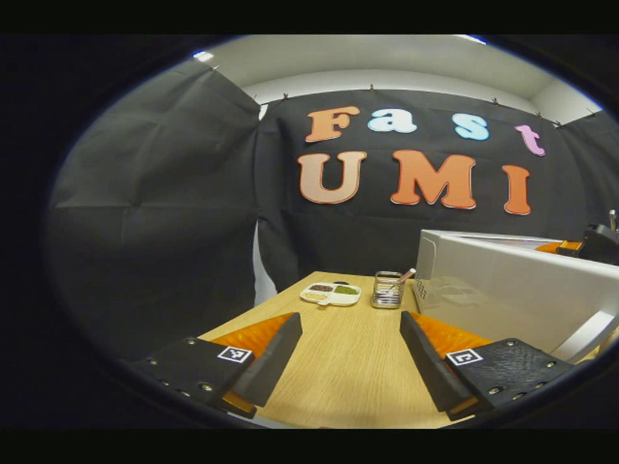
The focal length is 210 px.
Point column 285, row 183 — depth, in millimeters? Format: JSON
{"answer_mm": 1093}
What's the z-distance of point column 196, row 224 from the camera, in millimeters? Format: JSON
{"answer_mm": 744}
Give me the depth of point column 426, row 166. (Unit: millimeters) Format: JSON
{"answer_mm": 754}
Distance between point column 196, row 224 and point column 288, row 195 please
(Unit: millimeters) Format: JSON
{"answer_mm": 505}
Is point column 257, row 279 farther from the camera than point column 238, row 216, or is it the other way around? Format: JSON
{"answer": "point column 257, row 279"}
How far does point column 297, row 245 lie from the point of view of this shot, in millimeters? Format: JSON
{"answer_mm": 1086}
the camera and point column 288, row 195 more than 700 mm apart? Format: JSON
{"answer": true}
